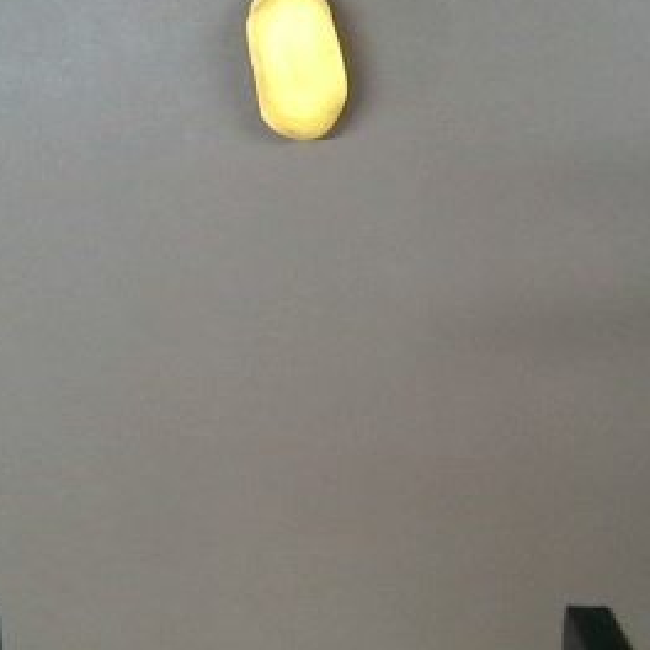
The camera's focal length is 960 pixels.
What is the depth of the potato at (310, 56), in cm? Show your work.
Physical size ≈ 5.6 cm
Edge pixels: (250, 68), (344, 51)
Size in the image = √((344 - 250)² + (68 - 51)²) = 96 px
Distance = focal length · physical size / size in the image = 960 · 5.6 / 96 = 56.0 cm
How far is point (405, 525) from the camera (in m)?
0.655
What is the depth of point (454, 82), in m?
0.595
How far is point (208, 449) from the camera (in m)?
0.648
